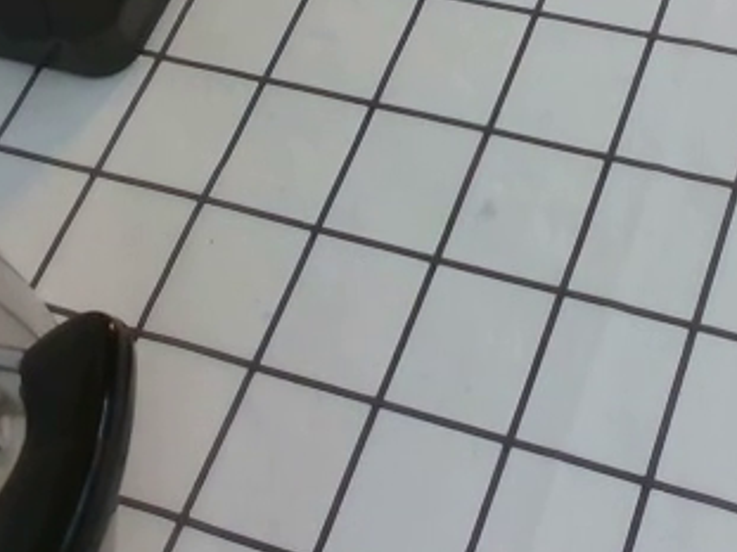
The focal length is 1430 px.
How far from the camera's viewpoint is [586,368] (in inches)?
16.14

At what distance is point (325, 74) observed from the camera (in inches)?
18.90

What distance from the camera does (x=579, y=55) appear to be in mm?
463

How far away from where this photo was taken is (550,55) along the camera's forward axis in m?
0.47

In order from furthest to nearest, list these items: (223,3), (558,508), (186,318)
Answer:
(223,3) > (186,318) > (558,508)

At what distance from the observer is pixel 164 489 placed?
0.42 m

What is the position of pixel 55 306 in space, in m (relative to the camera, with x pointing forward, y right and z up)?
(0.455, -0.097, -0.009)

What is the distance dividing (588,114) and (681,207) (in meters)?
0.04

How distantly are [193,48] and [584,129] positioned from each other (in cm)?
14.2

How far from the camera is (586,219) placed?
43.4 cm

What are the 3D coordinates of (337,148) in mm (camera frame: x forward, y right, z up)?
(465, -10, 42)

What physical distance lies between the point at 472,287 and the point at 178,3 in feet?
0.53

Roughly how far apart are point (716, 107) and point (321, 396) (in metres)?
0.15

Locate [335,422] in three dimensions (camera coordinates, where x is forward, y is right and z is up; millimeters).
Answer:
(418, -9, -42)

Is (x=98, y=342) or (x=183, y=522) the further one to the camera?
(x=183, y=522)

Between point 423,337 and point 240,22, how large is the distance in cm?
14.3

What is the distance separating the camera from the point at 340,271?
442mm

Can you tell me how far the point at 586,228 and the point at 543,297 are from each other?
2.6 centimetres

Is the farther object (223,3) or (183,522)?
(223,3)

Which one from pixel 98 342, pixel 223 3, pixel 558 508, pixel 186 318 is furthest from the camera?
pixel 223 3

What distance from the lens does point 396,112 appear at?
467 mm

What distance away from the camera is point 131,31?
49.6 centimetres

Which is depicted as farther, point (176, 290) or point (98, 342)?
point (176, 290)
